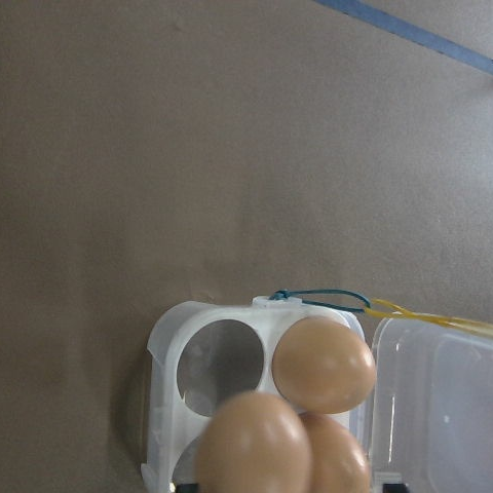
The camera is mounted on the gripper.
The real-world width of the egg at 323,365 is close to 5 cm.
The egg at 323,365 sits 21 cm from the camera.
